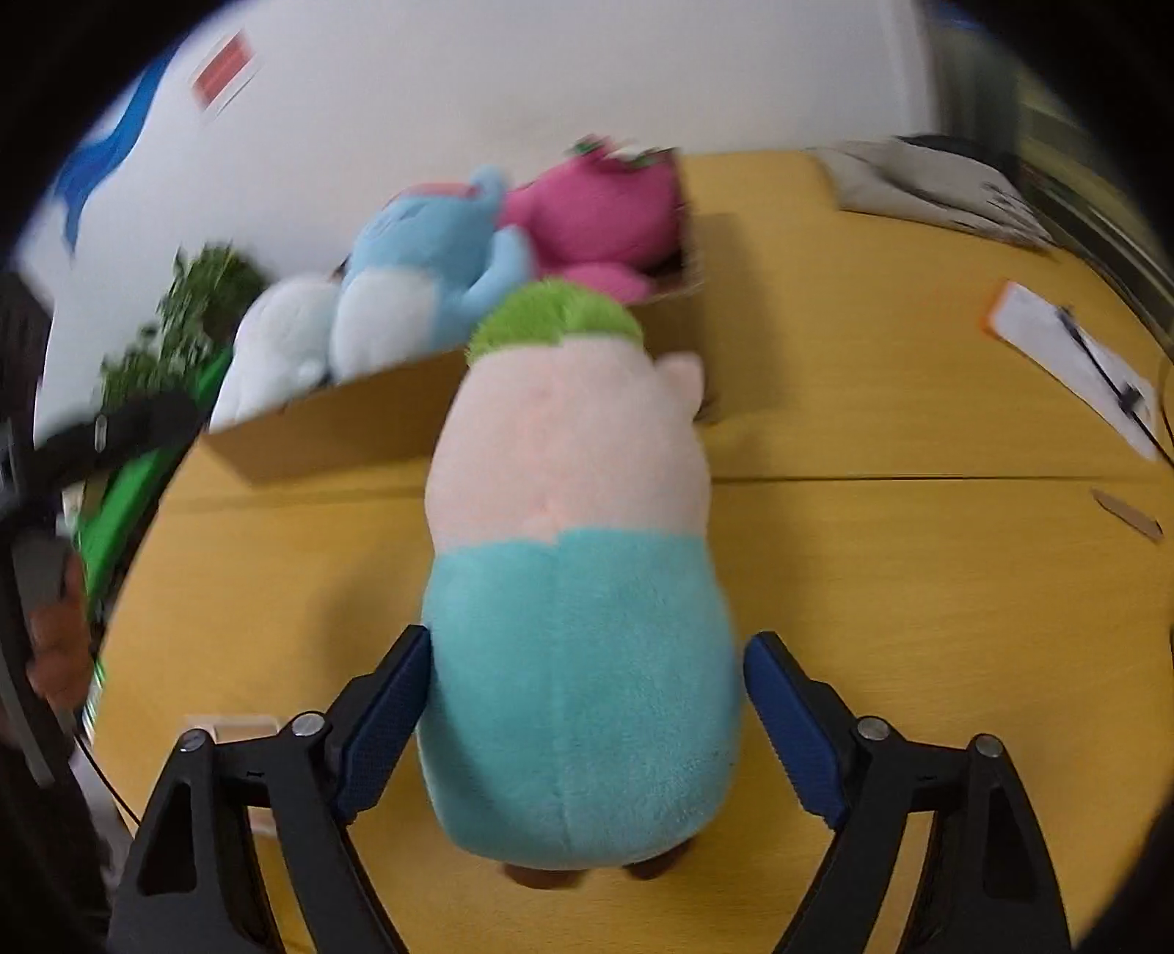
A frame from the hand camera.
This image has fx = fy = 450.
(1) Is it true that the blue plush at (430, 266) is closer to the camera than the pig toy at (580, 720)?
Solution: No.
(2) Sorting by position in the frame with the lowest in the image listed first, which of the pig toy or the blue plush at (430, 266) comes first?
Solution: The pig toy.
